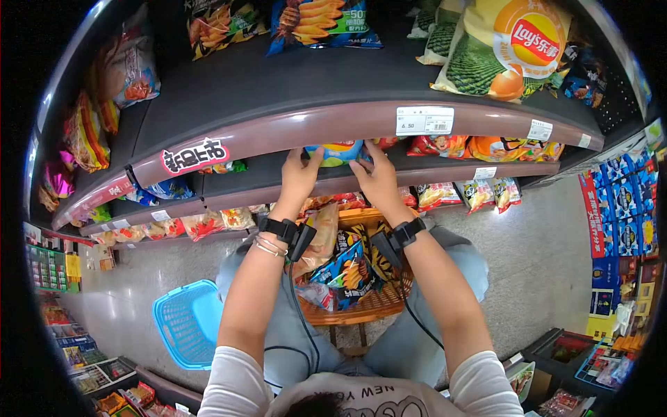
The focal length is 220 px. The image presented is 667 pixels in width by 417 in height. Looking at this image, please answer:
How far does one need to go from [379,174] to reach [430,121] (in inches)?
5.46

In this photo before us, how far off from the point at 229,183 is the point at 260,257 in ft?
0.938

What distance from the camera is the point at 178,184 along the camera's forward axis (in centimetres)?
40.5

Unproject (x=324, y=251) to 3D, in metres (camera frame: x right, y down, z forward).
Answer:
(-0.054, 0.096, 0.469)

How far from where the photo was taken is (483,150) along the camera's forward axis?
41.0 cm

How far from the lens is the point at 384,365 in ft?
1.246

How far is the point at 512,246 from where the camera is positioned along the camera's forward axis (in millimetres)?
831

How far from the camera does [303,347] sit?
1.173 ft

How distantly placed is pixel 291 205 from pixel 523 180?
0.926 metres

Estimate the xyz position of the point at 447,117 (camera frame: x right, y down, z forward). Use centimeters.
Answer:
(12.4, -11.4, 23.2)

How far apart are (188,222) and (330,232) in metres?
0.556

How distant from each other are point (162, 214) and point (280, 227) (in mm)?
462

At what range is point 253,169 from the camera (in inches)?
18.60

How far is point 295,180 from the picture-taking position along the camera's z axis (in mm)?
333

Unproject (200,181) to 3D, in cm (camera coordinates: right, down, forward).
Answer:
(-38.0, -6.9, 45.1)

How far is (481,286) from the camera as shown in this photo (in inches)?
13.26

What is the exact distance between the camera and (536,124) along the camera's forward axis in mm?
234

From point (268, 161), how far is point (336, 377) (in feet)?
1.580
